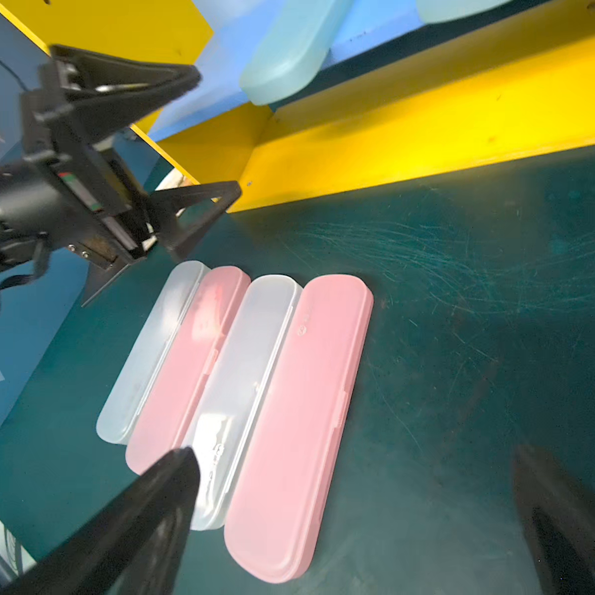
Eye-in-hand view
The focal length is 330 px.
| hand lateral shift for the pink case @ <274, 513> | Left 58mm. |
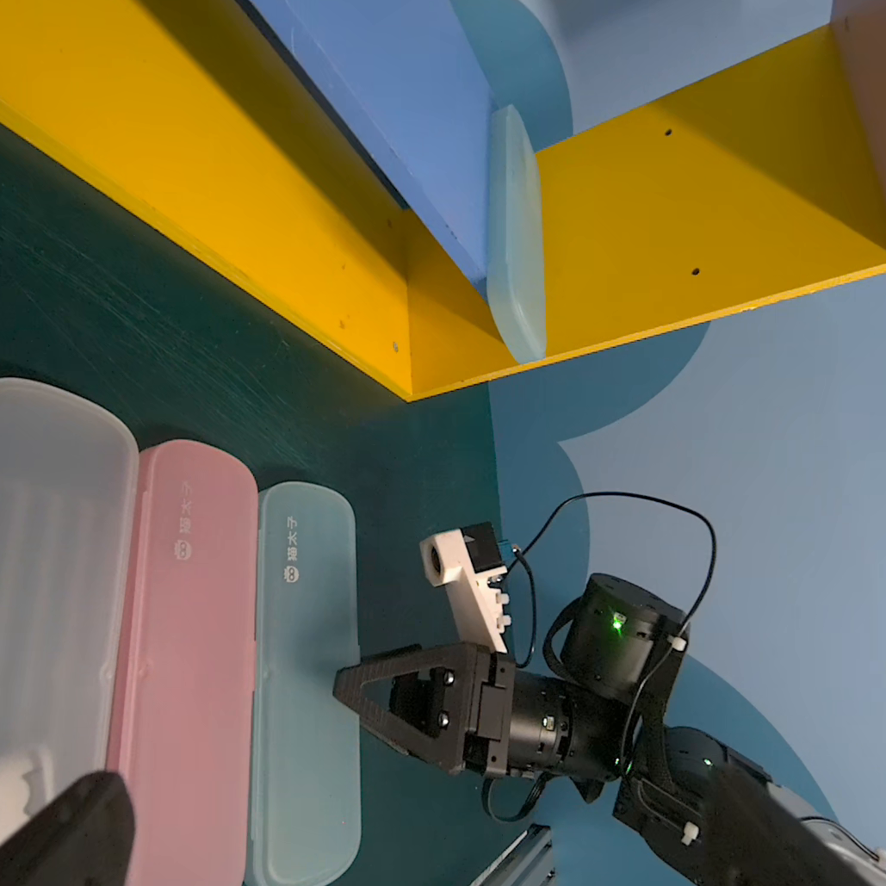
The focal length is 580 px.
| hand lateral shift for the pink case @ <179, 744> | Left 112mm. |
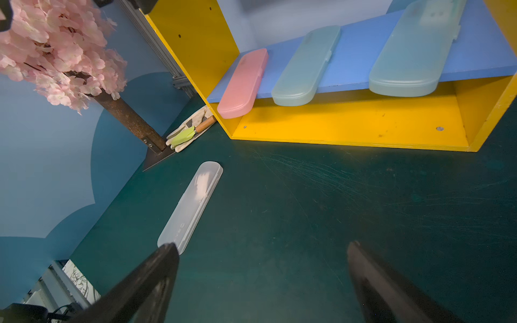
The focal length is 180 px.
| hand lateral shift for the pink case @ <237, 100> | Left 49mm. |
